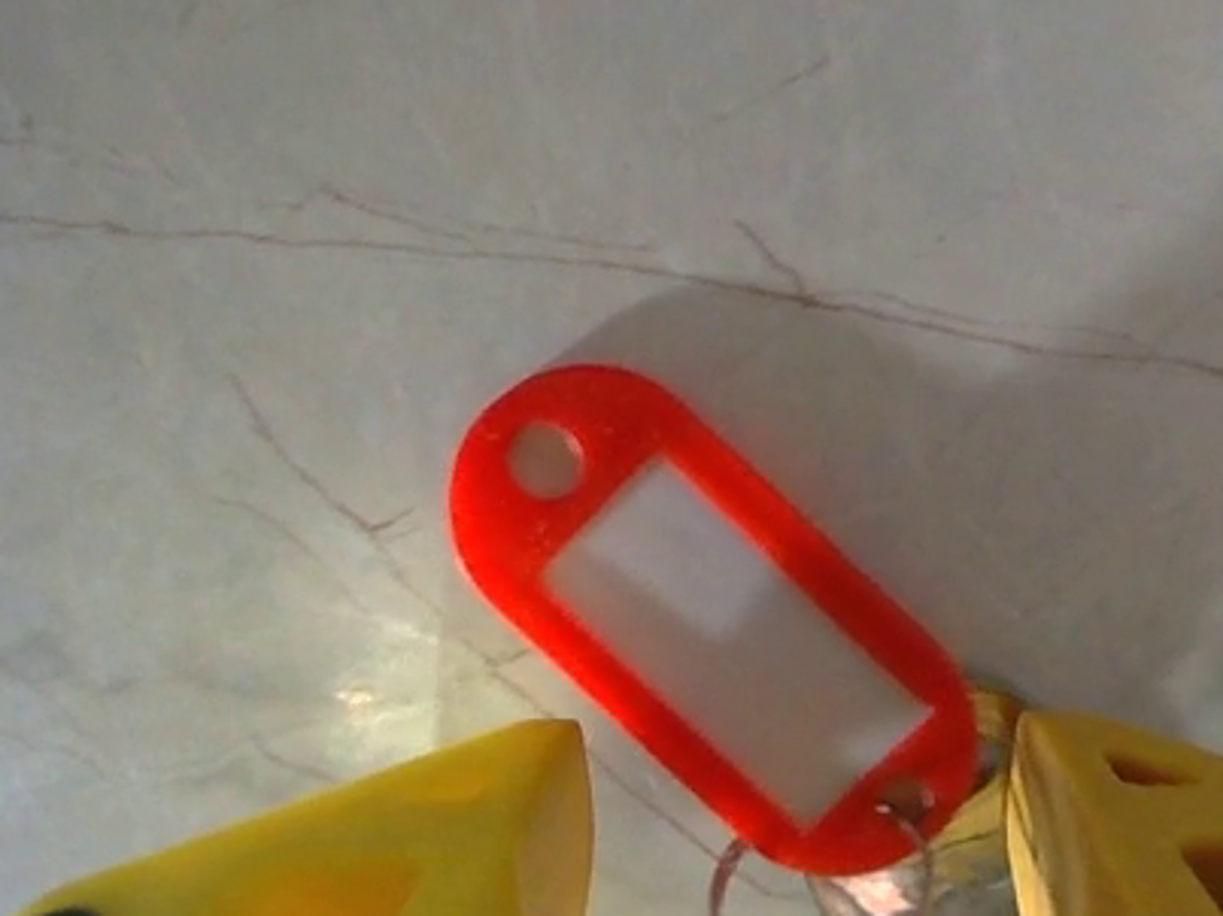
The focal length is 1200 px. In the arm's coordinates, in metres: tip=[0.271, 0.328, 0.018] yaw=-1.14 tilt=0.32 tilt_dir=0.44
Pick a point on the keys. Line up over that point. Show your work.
Keys: at (717, 650)
Going straight down, the gripper lands at: (797, 753)
Error right in the picture ≈ -0.006 m
Error up in the picture ≈ 0.009 m
Picture right, in the arm's axes = (cos(yaw), sin(yaw)) = (cos(-1.14), sin(-1.14)) = (0.418, -0.909)
Picture up, in the arm's axes = (-sin(yaw), cos(yaw)) = (0.909, 0.418)
Move = error right × picture right + error up × picture up = -0.006 × (0.418, -0.909) + 0.009 × (0.909, 0.418) = (0.006, 0.009) m
Target = tip + move = (0.271, 0.328) + (0.006, 0.009) = (0.277, 0.337) m
Length of the move = √(0.006² + 0.009²) = 0.011 m
Lined up before moving (within 0.02 m)? 0.011 < 0.02, so yes
